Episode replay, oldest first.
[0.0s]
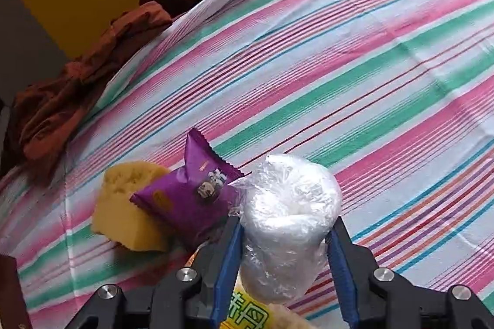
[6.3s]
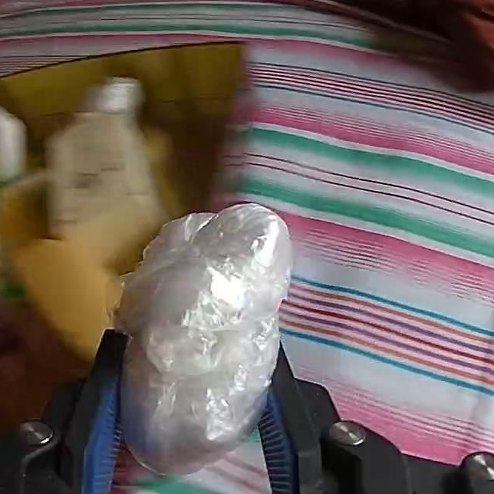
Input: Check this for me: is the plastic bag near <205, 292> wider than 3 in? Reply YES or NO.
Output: NO
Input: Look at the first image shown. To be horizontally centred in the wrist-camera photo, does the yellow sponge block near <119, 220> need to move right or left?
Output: right
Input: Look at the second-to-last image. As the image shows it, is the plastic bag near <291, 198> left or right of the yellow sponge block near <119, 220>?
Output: right
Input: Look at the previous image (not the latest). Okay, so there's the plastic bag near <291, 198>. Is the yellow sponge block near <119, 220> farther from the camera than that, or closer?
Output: farther
